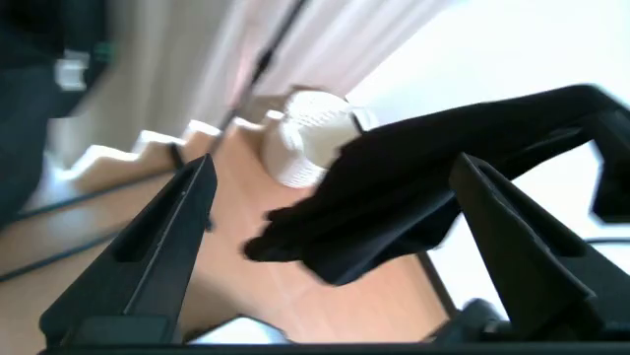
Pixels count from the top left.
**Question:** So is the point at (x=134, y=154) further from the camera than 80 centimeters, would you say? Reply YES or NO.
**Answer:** YES

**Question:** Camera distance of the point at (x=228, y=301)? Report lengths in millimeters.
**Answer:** Roughly 1209 millimeters.

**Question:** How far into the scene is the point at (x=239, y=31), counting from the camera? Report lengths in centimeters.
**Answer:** Estimated at 95.3 centimeters.

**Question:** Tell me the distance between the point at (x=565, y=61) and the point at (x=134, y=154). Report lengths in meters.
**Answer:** ~1.591 meters

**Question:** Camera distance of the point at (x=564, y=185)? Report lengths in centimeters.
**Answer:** 122.9 centimeters.

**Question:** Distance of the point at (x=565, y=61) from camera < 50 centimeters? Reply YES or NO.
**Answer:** NO

